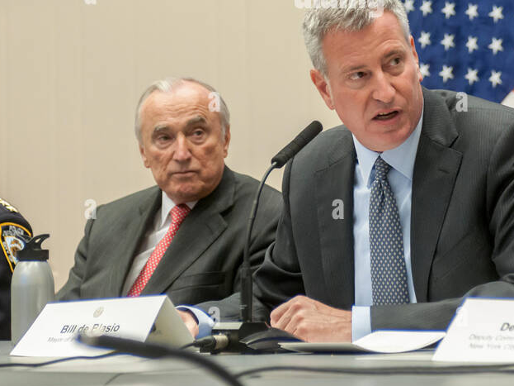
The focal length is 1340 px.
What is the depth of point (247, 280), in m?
2.25
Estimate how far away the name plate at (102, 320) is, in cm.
191.9
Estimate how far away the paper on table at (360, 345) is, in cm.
190.4
